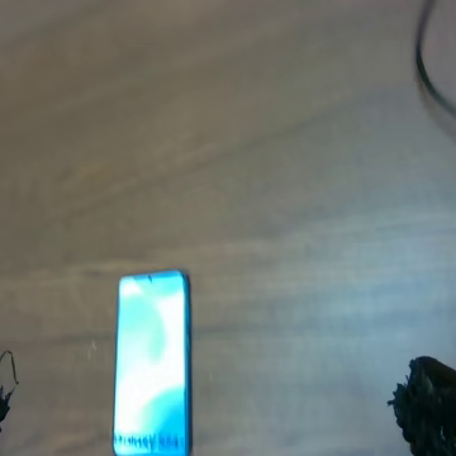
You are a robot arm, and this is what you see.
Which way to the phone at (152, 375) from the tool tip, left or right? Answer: Left
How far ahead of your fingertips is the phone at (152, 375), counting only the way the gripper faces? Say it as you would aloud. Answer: Twenty-one centimetres
